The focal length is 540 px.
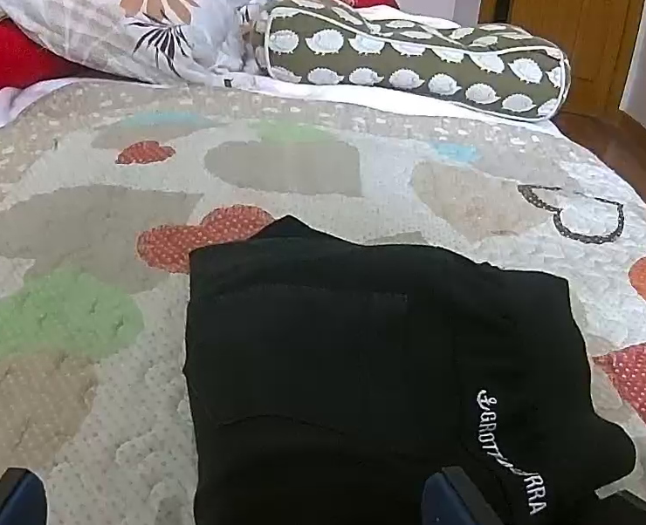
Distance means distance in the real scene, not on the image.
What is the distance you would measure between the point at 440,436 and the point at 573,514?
2.60 inches

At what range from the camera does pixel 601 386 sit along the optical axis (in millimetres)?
275

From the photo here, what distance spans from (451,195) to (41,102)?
45.4 cm

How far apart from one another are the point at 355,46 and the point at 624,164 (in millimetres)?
2154

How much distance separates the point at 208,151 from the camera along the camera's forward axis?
428 millimetres

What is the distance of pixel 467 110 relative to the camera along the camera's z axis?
0.645m

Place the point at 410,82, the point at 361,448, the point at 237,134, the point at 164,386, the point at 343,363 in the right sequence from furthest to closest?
1. the point at 410,82
2. the point at 237,134
3. the point at 164,386
4. the point at 343,363
5. the point at 361,448

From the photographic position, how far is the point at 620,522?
121 millimetres

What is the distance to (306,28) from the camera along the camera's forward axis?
23.99 inches

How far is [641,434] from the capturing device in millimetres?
248

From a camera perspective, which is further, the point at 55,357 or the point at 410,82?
the point at 410,82

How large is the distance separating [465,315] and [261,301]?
3.70 inches

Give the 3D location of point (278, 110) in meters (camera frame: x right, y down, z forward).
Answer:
(-0.043, -0.163, 0.559)

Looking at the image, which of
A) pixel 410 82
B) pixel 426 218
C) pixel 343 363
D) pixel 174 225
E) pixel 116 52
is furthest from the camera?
pixel 410 82

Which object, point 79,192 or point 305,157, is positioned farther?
point 305,157

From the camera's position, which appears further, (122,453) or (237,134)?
(237,134)

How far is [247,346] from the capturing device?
20.7 centimetres

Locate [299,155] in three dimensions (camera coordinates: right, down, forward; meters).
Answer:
(-0.018, -0.089, 0.443)

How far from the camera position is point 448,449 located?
0.188 m

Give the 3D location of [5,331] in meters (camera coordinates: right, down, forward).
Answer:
(-0.170, 0.035, 0.252)

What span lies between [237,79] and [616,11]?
2.802 m

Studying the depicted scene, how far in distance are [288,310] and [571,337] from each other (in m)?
0.142

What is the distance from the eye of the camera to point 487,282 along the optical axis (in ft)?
0.871
